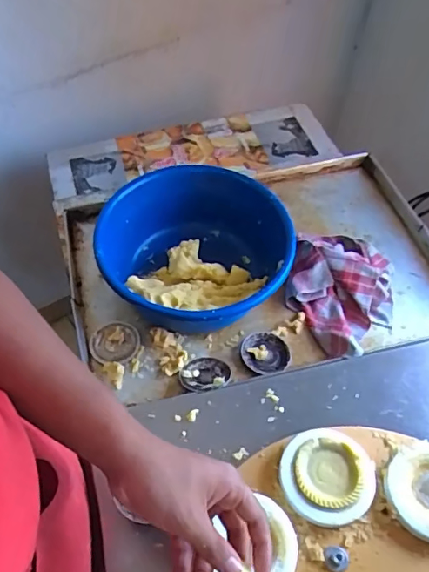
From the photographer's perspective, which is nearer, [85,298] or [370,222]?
[85,298]

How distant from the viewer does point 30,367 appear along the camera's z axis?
15.45 inches

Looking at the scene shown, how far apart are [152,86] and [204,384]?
79.1 centimetres

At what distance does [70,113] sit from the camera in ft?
3.717

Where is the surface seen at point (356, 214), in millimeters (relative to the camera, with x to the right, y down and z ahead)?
(261, -132, 932)

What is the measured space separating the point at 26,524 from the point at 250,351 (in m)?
0.465

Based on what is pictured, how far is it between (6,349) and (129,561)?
0.306 m

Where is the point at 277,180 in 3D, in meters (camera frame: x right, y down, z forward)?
(0.120, -0.203, 0.966)

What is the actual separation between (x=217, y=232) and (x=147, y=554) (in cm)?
51.7

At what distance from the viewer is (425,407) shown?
0.655 m

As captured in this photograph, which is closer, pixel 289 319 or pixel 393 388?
pixel 393 388

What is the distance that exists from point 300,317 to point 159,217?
0.943ft

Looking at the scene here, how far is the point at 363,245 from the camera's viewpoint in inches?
33.78

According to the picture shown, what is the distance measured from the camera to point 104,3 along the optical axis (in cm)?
103.2

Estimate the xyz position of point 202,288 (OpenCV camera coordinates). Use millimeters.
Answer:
(-20, 4, 776)

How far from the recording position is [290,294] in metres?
0.802

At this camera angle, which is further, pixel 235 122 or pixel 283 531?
pixel 235 122

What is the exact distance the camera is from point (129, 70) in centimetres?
113.7

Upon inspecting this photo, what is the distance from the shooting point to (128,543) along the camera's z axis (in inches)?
21.57

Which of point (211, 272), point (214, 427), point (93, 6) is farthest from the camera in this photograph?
point (93, 6)

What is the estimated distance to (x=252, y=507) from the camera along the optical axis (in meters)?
0.416

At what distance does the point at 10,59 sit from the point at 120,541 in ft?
2.940

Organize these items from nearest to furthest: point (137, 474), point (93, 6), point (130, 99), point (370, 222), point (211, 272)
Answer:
point (137, 474) < point (211, 272) < point (370, 222) < point (93, 6) < point (130, 99)
